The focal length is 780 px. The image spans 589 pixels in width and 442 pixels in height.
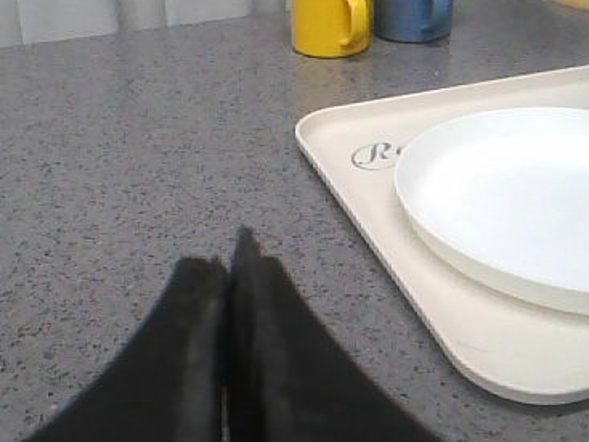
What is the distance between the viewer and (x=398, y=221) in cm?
43.8

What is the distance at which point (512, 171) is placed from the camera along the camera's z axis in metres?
0.478

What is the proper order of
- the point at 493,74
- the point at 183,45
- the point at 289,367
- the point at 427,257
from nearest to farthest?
the point at 289,367, the point at 427,257, the point at 493,74, the point at 183,45

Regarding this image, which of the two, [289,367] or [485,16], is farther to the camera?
[485,16]

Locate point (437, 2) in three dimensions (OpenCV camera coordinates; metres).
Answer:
(0.118, -0.180, 0.646)

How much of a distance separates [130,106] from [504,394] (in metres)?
0.363

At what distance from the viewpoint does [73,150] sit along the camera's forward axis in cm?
52.4

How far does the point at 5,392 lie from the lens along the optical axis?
1.099 ft

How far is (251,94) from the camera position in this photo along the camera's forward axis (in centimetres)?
59.9

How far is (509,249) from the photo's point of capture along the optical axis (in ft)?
1.346

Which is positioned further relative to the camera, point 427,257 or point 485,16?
point 485,16

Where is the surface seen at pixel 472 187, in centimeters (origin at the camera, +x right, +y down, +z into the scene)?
(10.2, -2.0, 46.4)

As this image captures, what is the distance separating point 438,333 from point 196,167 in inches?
8.27

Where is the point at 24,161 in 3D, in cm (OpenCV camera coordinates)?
(-18.0, -3.9, 51.2)

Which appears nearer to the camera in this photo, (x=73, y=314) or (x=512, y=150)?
(x=73, y=314)

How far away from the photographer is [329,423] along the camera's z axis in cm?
7.4

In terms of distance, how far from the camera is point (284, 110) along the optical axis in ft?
1.875

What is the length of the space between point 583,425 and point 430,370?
5.9 centimetres

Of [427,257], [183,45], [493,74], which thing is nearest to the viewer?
[427,257]

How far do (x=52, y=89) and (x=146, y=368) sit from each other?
1.892ft

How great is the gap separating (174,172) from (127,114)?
3.99 inches

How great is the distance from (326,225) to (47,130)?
236mm

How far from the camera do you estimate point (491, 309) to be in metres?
0.374
